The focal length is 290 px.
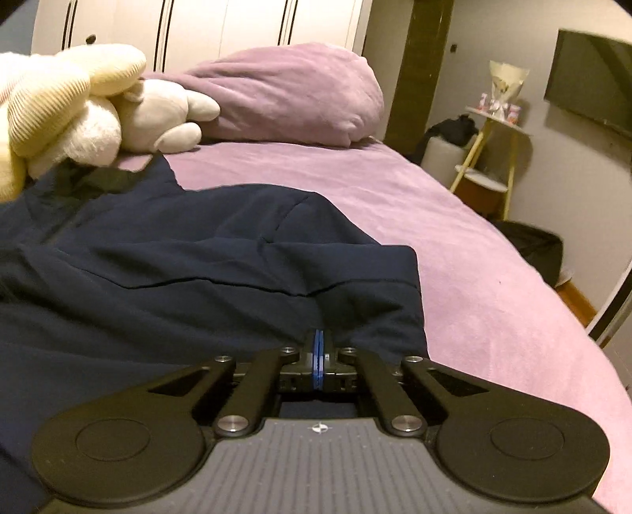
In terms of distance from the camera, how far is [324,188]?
14.41 inches

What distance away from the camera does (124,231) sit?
0.632 ft

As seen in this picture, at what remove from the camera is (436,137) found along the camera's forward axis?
1.87m

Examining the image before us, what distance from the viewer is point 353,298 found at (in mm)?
141

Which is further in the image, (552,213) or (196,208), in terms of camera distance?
(552,213)

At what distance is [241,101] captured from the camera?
0.50m

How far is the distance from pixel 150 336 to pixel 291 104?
20.84 inches

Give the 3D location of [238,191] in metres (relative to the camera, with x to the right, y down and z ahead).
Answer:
(-0.073, -0.067, 0.243)

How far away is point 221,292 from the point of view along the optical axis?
5.33 inches

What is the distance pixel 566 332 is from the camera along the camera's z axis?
205 millimetres

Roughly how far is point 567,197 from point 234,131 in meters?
1.67

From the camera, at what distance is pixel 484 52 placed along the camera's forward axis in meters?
1.57

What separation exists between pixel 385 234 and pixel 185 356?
22.4 cm

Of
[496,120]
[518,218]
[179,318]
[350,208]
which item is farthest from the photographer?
[518,218]

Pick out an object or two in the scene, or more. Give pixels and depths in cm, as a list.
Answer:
- bed (454, 245): 29.6 cm

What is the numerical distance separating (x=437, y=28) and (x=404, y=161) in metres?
2.81

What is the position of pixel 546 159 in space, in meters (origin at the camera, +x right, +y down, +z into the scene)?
(1.325, -0.642, 1.277)

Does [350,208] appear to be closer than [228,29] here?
Yes
